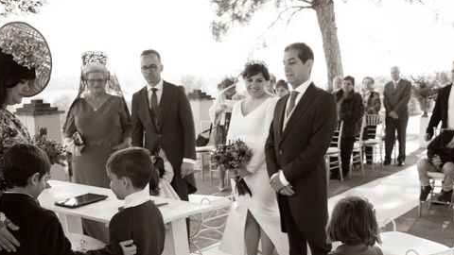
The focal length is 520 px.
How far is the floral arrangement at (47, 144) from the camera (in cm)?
381.8
